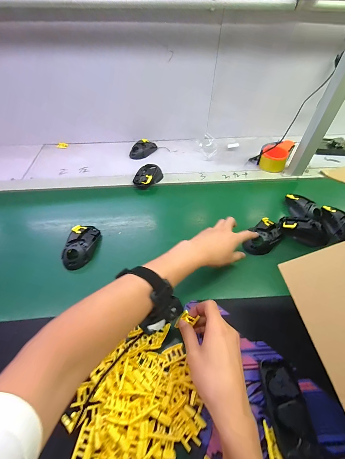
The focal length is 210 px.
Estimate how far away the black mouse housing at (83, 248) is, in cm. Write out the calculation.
Endpoints: (90, 225), (70, 271)
Physical size ≈ 11.6 cm
Size in pixels = √((90 − 70)² + (271 − 225)²) = 50 px
Distance = focal length × physical size / size in pixels = 210 × 11.6 / 50 = 48.7 cm
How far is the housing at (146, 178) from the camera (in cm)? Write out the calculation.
Endpoints: (133, 183), (160, 169)
Physical size ≈ 9.9 cm
Size in pixels = √((160 − 133)² + (183 − 169)²) = 30 px
Distance = focal length × physical size / size in pixels = 210 × 9.9 / 30 = 69.3 cm
